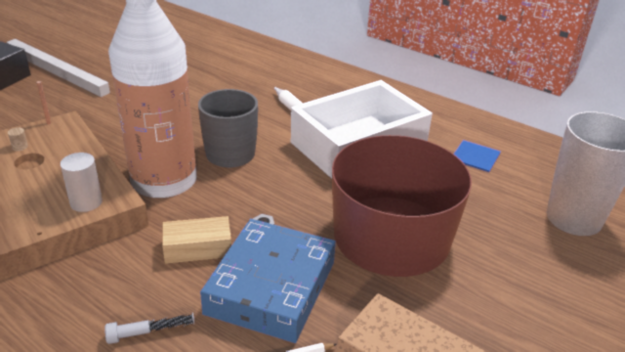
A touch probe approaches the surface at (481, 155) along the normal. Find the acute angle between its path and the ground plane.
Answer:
90°
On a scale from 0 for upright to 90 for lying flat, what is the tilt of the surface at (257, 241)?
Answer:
90°
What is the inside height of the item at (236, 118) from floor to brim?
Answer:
6 cm
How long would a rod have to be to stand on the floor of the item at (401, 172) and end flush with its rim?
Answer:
7 cm
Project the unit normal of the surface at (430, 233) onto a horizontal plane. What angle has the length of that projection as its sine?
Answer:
86°
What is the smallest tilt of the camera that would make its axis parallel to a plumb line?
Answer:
54°
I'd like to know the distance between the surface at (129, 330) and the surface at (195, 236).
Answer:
11 cm
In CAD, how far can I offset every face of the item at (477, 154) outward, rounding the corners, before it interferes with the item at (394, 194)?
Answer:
10 cm
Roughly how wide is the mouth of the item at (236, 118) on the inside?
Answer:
6 cm
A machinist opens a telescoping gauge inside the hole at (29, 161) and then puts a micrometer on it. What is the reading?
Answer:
3 cm
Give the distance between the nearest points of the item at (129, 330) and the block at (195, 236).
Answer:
7 cm
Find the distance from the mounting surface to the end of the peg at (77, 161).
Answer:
5 cm
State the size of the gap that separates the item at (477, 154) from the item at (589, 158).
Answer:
8 cm
